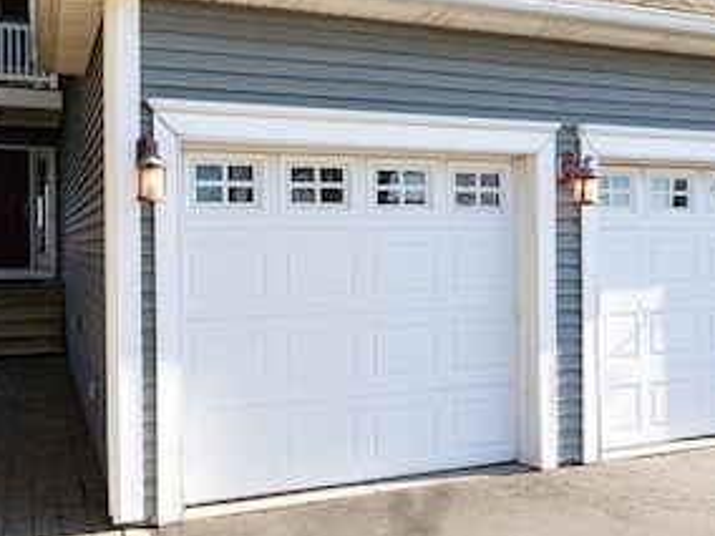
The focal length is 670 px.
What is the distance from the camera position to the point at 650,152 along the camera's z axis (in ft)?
18.6

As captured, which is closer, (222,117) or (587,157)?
(222,117)

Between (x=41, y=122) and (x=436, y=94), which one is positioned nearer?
(x=436, y=94)

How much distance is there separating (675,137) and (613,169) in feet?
1.80

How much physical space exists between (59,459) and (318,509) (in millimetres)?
2198

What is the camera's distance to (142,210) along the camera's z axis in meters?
3.93

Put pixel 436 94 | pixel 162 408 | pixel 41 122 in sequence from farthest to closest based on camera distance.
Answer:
pixel 41 122 → pixel 436 94 → pixel 162 408

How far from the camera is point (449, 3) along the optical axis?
449 centimetres

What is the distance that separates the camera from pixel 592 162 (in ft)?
17.5

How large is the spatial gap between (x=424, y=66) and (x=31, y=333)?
7.37 m

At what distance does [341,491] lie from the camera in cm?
462

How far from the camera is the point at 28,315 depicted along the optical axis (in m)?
9.56

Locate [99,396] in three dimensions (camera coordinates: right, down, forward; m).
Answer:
(-1.99, 0.98, 4.96)

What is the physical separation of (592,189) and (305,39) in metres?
2.43

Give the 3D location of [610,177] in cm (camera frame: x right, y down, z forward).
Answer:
(197, -74, 571)

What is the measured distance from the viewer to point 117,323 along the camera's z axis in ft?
12.7

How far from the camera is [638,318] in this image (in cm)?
581

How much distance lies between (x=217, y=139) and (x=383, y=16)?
144 centimetres

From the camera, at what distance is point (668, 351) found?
235 inches

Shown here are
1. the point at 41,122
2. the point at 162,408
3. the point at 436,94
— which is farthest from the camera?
the point at 41,122

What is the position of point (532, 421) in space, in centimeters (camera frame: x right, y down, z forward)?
(124, 113, 526)

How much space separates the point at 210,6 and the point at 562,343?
3.50m
